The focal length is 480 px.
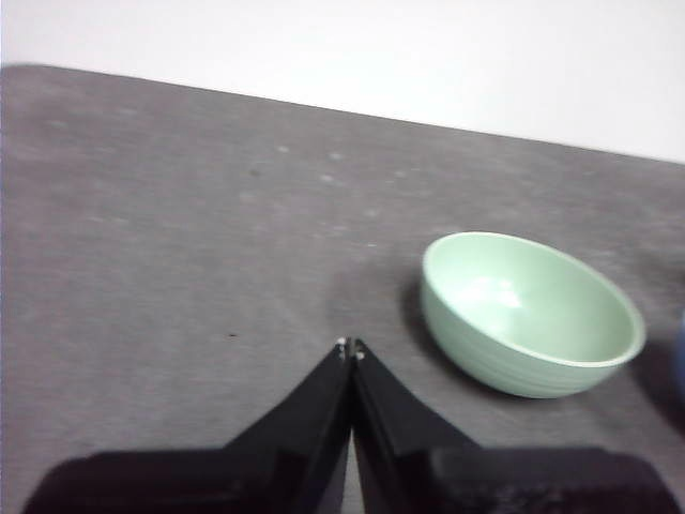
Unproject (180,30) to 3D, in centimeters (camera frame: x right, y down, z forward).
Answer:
(-23.9, -32.0, 68.8)

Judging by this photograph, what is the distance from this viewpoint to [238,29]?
2.287 ft

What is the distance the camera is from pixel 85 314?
0.299 meters

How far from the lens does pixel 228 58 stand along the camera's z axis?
0.716m

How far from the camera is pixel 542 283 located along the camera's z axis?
36.9cm

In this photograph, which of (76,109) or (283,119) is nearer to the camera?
(76,109)

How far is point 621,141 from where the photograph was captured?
2.893 feet

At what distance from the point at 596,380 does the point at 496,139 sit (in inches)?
24.21

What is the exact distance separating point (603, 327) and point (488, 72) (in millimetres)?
571

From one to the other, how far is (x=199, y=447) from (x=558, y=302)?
26.5cm

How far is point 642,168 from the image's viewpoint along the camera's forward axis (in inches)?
33.12

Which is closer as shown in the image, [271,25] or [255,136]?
[255,136]

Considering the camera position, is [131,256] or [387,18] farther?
[387,18]

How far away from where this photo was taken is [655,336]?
40.5 cm

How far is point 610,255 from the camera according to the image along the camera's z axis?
520mm

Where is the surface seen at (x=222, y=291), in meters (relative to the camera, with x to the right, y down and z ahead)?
(-0.090, 0.024, 0.342)

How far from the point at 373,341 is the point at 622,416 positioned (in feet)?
0.551

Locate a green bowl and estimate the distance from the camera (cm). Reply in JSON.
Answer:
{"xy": [530, 314], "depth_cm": 36.5}
